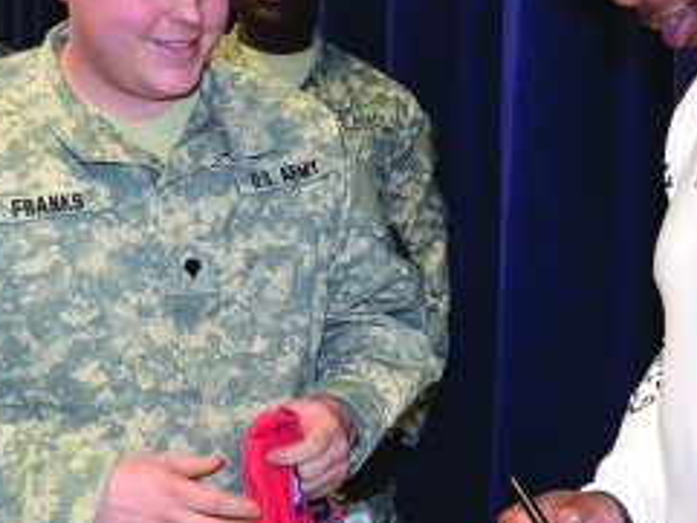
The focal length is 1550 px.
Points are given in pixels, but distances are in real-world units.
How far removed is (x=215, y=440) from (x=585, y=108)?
110cm

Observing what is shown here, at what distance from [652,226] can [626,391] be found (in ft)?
1.01

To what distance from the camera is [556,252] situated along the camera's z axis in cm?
276

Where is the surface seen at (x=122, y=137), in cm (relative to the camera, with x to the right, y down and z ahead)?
(-27, -15, 189)

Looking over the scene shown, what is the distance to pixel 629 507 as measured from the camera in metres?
1.64

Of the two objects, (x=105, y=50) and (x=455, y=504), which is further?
(x=455, y=504)

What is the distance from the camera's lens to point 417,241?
3.14 m

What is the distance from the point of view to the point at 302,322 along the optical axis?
77.8 inches

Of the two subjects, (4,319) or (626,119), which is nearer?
(4,319)

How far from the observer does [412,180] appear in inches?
125

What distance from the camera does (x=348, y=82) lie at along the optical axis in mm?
3300

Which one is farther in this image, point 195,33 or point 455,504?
point 455,504

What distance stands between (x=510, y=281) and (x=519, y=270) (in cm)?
3

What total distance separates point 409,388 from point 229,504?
404 mm

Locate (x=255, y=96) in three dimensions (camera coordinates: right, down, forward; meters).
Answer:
(-0.12, -0.22, 2.02)

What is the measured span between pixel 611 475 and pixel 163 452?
553 millimetres

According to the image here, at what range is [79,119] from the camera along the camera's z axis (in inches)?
74.4

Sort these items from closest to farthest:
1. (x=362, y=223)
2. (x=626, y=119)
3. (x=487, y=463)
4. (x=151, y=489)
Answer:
(x=151, y=489) < (x=362, y=223) < (x=626, y=119) < (x=487, y=463)

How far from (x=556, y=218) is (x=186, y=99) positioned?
0.96 metres

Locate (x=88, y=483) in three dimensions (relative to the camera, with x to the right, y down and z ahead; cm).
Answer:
(-28, 24, 171)

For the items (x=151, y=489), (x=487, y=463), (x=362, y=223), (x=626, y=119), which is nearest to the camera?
(x=151, y=489)

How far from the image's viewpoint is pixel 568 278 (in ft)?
9.04

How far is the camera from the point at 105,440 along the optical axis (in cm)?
186
